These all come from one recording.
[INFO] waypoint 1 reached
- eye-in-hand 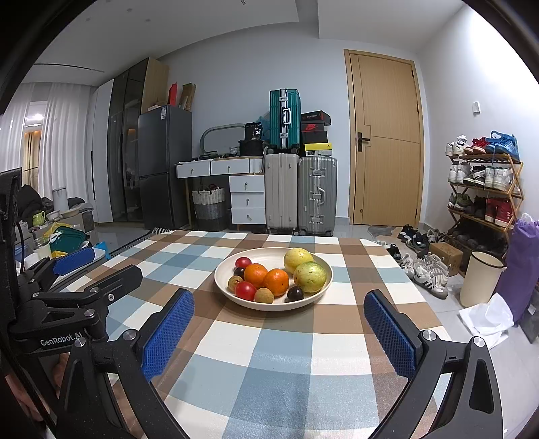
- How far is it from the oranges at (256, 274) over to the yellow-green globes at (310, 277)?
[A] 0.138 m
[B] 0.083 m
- [B]
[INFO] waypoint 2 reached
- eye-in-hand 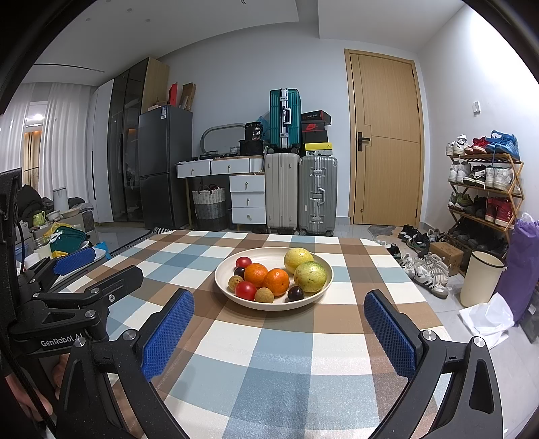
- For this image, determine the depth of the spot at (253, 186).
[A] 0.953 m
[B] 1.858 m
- [B]
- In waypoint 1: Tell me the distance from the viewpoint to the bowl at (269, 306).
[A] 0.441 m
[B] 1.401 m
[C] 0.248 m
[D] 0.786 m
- [C]
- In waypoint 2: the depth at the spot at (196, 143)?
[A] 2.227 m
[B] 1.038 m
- [A]
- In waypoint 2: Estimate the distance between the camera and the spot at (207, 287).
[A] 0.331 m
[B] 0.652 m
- [A]
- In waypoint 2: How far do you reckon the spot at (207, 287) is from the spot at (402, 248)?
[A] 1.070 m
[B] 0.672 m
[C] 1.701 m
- [C]
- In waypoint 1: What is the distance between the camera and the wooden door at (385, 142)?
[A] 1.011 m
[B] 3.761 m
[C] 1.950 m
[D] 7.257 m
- [C]
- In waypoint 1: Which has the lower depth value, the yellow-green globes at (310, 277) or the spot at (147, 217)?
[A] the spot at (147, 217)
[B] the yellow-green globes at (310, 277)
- [B]
